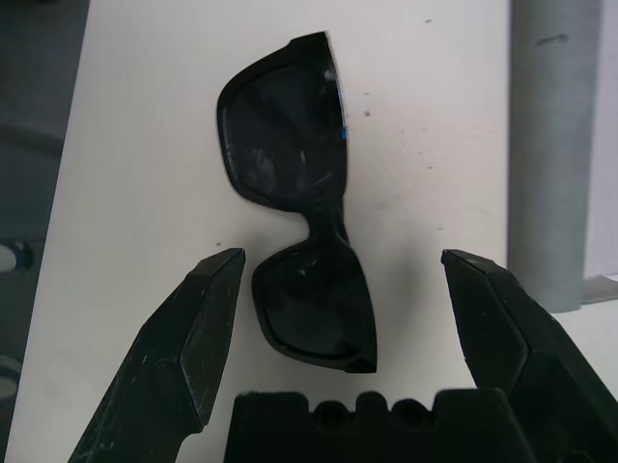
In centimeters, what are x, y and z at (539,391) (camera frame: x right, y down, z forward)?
(4.8, 3.4, 7.8)

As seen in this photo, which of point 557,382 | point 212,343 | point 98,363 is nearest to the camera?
point 557,382

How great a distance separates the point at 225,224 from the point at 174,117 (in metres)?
0.049

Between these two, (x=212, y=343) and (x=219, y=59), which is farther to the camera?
(x=219, y=59)

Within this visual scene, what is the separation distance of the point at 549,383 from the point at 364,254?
0.366ft

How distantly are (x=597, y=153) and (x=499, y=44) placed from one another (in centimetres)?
7.6

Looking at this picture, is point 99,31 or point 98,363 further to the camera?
point 98,363

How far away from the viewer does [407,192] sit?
180mm

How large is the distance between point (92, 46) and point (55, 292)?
103 mm

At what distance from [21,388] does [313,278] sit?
0.142 m

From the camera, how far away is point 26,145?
155 mm

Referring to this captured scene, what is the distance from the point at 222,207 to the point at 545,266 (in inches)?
5.94

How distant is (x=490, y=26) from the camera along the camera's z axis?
16.7cm

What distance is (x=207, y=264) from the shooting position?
10.9 cm

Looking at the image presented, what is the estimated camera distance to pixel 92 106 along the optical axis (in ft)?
0.494

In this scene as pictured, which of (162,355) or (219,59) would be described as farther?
(219,59)

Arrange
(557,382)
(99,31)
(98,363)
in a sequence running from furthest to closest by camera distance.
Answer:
(98,363) > (99,31) > (557,382)

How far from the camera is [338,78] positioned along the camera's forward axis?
0.162 m

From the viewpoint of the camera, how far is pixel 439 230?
0.614ft

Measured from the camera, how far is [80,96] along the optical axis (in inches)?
5.90

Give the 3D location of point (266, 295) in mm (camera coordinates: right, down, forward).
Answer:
(-18, 31, 177)

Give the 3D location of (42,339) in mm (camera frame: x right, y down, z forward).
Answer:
(-117, 49, 169)

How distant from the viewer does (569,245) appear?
17.0 cm
